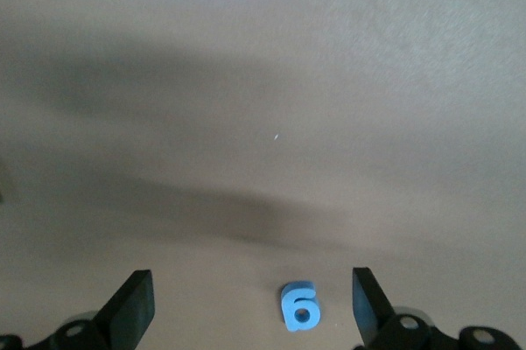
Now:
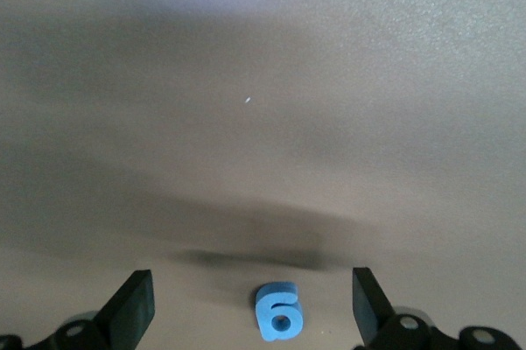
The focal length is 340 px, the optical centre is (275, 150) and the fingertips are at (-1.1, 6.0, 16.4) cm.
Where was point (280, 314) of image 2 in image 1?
[301, 307]
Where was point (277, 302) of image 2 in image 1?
[299, 297]
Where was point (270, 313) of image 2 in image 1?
[293, 307]
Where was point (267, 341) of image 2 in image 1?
[290, 331]
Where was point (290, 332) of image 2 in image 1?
[309, 323]
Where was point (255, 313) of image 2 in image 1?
[281, 308]
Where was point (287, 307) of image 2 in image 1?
[307, 301]
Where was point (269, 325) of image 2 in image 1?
[292, 317]
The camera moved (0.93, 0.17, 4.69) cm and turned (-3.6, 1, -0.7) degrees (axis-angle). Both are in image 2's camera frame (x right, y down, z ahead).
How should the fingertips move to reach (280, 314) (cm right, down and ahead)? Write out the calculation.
Match in image 1: (301, 307)
Lens distortion: small
With the camera's turn undone = (301, 307) rotated by (3.6, -1, 0.7) degrees = (293, 282)
Parallax in y = 282 - 314 = -32 px
Pixels from centre = 282 - 150 = 132 px
Depth = (focal length * move down - pixels from centre * move ahead) / parallax = (340 * 0.17 - 132 * 4.69) / (-32) = (57.8 - 619.08) / (-32) = -561.28 / (-32) = 17.5 cm
Right of the camera = (x - centre x) * depth / focal length = (280 - 275) * 17.5 / 340 = 0.3 cm
Down from the camera = (y - centre y) * depth / focal length = (314 - 150) * 17.5 / 340 = 8.4 cm
Offset = (right, down, depth) - fingertips = (0.3, 8.4, 17.5) - (-1.1, 6.0, 16.4) = (1.4, 2.4, 1.1) cm
Is that point where the fingertips would close? no
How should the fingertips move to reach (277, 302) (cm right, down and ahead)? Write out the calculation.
Match in image 1: (299, 297)
Lens distortion: small
With the camera's turn undone = (299, 297) rotated by (3.6, -1, 0.7) degrees = (291, 272)
Parallax in y = 272 - 302 = -30 px
Pixels from centre = 272 - 150 = 122 px
Depth = (focal length * move down - pixels from centre * move ahead) / parallax = (340 * 0.17 - 122 * 4.69) / (-30) = (57.8 - 572.18) / (-30) = -514.38 / (-30) = 17.1 cm
Right of the camera = (x - centre x) * depth / focal length = (277 - 275) * 17.1 / 340 = 0.1 cm
Down from the camera = (y - centre y) * depth / focal length = (302 - 150) * 17.1 / 340 = 7.6 cm
Offset = (right, down, depth) - fingertips = (0.1, 7.6, 17.1) - (-1.1, 6.0, 16.4) = (1.2, 1.6, 0.7) cm
Is that point where the fingertips would close? no
